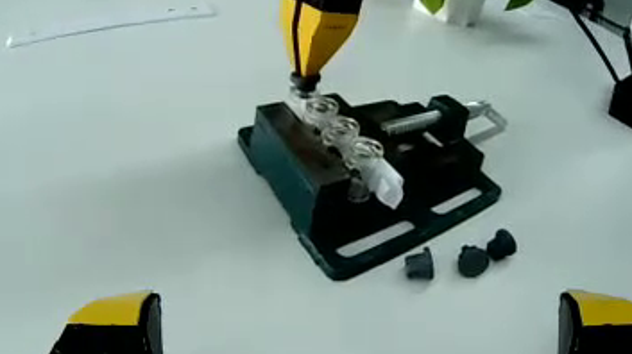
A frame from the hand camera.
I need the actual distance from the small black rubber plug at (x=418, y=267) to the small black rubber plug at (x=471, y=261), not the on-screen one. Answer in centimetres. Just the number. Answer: 3.5
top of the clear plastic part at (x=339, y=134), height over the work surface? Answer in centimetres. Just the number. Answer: 5.2
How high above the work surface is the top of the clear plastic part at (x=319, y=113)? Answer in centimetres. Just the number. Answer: 5.2
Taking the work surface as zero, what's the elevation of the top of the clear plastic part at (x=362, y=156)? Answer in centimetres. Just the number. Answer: 5.2
